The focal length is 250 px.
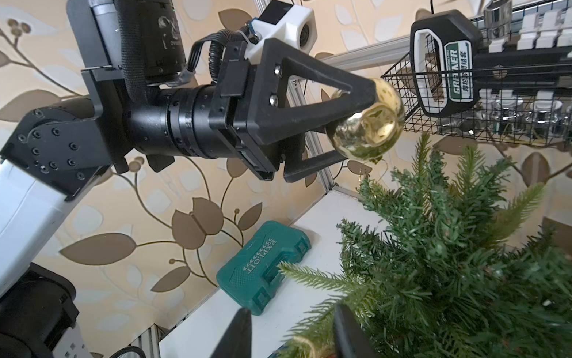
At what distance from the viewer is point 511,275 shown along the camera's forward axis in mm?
158

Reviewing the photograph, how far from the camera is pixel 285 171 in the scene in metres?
0.237

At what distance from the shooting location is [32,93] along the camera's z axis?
0.519 meters

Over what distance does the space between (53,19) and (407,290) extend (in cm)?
76.7

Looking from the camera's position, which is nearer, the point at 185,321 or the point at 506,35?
the point at 506,35

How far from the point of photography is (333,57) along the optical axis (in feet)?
2.036

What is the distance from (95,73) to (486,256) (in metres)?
0.308

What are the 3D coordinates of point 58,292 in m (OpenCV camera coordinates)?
(-0.303, 0.141, 0.322)

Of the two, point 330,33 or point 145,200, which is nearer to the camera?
point 330,33

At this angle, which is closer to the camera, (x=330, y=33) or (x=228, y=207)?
(x=330, y=33)

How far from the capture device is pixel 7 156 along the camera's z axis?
19.6 centimetres

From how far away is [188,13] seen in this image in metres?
0.638

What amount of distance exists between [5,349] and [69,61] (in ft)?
1.723

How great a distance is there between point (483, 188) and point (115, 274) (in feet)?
2.691

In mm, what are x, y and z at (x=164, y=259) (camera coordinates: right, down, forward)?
(-365, 225, 730)

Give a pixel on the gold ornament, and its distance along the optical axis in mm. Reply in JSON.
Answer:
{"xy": [374, 132], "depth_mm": 172}

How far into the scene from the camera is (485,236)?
19.6 cm

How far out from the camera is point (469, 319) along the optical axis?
0.192 m
